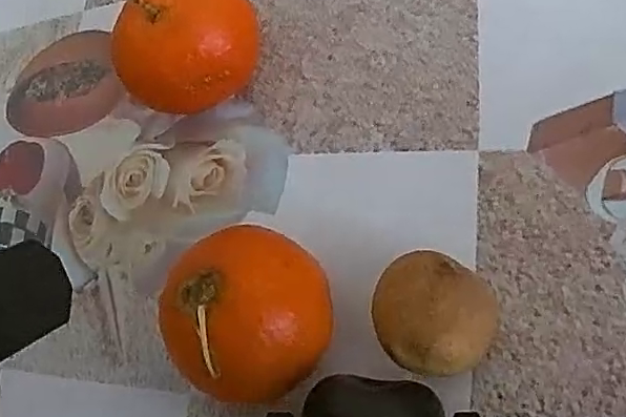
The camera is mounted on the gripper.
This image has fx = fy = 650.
Do you think the small brown fruit near (434, 311) is narrow enough for the gripper fingers if they open to 1 cm? Write 1 for yes and 0 for no.
0

Which way does the small brown fruit near (434, 311) need to move, left or right, to be horizontally centred in the photo?
Left.

